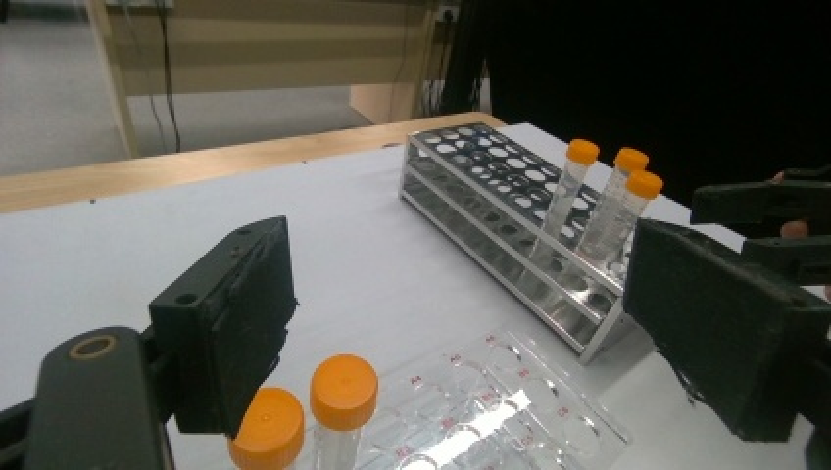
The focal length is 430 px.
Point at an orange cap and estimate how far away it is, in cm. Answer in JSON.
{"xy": [343, 378], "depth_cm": 13.2}
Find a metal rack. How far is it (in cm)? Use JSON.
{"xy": [477, 181], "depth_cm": 35.8}
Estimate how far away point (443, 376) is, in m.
0.199
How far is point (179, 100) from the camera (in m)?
2.129
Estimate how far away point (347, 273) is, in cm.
34.8
